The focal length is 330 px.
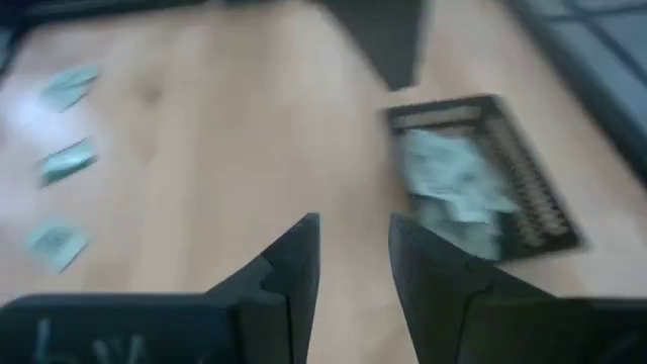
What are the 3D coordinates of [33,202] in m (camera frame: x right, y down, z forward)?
(-0.300, 0.021, 0.340)

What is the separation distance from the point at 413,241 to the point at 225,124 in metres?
0.34

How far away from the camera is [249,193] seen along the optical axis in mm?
330

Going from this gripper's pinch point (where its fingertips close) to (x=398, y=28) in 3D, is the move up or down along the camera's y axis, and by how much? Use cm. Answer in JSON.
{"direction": "up", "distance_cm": 11.1}

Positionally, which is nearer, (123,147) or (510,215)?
(510,215)

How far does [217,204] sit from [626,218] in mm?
376

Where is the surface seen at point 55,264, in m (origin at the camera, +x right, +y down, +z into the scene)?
(-0.247, 0.076, 0.302)

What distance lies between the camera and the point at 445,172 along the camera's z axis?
0.28m

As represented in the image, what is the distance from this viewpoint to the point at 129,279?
29.0 centimetres

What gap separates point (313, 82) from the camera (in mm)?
409

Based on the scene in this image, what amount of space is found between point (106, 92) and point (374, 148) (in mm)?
354

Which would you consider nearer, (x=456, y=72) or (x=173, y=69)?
(x=456, y=72)

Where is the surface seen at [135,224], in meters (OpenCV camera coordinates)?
(-0.181, 0.042, 0.319)

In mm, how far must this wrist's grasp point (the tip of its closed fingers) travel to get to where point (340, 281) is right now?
181

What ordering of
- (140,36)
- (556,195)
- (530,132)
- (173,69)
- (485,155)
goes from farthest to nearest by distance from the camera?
1. (140,36)
2. (173,69)
3. (530,132)
4. (485,155)
5. (556,195)

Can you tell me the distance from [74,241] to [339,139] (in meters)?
0.28

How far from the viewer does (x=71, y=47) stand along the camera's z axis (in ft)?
1.59

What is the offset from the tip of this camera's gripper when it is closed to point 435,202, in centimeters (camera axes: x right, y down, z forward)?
(8.4, -0.1, 16.7)

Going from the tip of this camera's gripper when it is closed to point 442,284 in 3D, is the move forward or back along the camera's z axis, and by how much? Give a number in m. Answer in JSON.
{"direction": "back", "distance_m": 0.039}

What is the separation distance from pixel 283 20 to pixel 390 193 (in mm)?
324

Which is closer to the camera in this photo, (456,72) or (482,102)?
(482,102)

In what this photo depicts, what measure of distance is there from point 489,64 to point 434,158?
0.20 meters

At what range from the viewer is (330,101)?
0.39 m

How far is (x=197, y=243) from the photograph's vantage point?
304mm

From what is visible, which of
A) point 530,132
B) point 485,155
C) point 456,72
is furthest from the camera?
point 456,72

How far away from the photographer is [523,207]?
0.917 feet

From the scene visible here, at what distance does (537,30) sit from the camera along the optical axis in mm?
418
